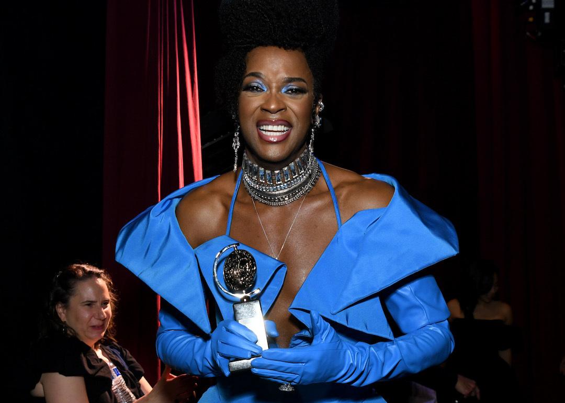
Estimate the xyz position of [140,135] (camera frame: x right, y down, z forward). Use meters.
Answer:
(-0.54, -0.25, 2.53)

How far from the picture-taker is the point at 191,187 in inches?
68.5

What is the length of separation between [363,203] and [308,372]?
470 millimetres

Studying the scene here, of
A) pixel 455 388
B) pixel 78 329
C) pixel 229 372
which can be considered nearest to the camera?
pixel 229 372

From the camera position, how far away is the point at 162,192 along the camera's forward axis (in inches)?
104

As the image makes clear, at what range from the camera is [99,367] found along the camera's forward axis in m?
2.15

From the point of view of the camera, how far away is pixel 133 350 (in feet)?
8.52

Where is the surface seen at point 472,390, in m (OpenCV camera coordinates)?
(0.95, 0.94, 3.29)

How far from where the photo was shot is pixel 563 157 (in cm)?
484

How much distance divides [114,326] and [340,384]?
1400mm

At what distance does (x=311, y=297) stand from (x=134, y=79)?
143cm

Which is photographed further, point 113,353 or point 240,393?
point 113,353

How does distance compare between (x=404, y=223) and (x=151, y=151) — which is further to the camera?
(x=151, y=151)

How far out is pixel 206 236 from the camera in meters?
1.64

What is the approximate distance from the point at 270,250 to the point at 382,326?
33 centimetres

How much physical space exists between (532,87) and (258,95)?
3.90 m

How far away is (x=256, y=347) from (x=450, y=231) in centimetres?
53

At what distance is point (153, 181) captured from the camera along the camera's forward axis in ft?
8.32

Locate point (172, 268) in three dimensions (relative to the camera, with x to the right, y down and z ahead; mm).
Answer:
(-257, 156, 1538)

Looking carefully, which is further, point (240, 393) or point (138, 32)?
point (138, 32)

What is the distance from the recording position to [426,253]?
1.43 metres

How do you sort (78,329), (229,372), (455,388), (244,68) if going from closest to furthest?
(229,372) < (244,68) < (78,329) < (455,388)

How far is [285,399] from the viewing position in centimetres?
144
